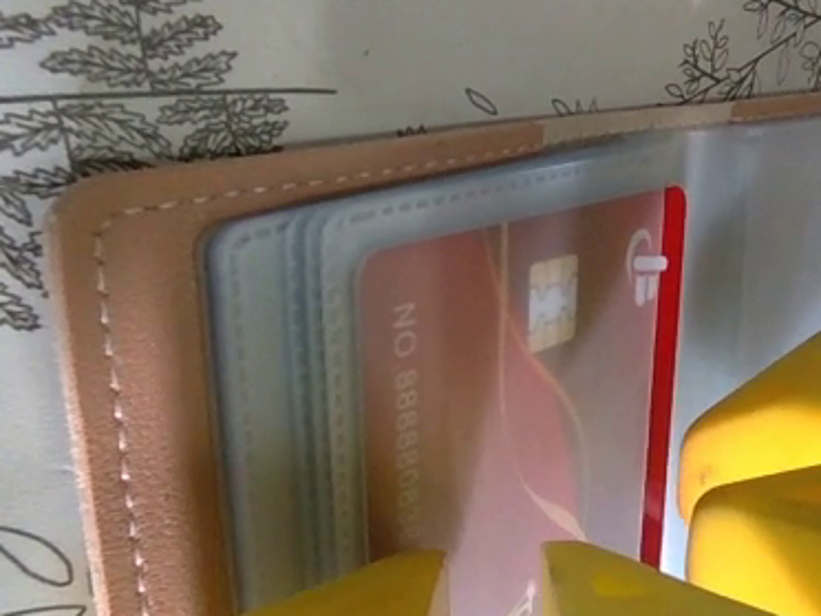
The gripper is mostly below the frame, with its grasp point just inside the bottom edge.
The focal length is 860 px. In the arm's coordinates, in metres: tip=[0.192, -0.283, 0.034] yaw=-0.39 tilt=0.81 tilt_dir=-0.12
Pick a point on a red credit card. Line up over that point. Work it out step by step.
Red credit card: pixel (508, 336)
Going straight down, the gripper lands at: (445, 558)
Error right in the image ≈ 0.011 m
Error up in the image ≈ 0.024 m
Image right, in the arm's axes = (cos(yaw), sin(yaw)) = (cos(-0.39), sin(-0.39)) = (0.925, -0.380)
Image up, in the arm's axes = (-sin(yaw), cos(yaw)) = (0.380, 0.925)
Move = error right × image right + error up × image up = 0.011 × (0.925, -0.380) + 0.024 × (0.380, 0.925) = (0.019, 0.018) m
New position = tip + move = (0.192, -0.283) + (0.019, 0.018) = (0.211, -0.265) m
Length of the move = √(0.019² + 0.018²) = 0.026 m
Lined up before the move (within 0.02 m)? 0.026 ≥ 0.02, so no
